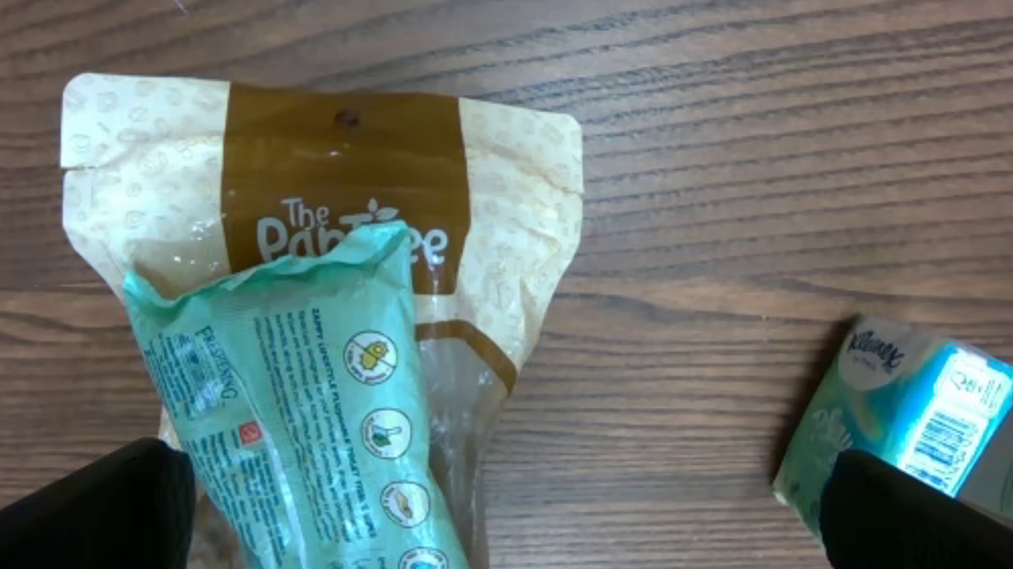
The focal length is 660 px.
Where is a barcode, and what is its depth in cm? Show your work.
Position in the image: (934, 464)
Edge pixels: (920, 433), (970, 461)
Size in pixels = √((970 - 920)² + (461 - 433)²) = 57 px
True size ≈ 1.6 cm
Depth = focal length × true size / size in pixels = 660 × 1.6 / 57 = 18.5 cm
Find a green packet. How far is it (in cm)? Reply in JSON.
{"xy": [281, 352], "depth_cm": 15.8}
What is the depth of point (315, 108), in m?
0.198
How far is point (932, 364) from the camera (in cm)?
19.2
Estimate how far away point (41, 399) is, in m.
0.220
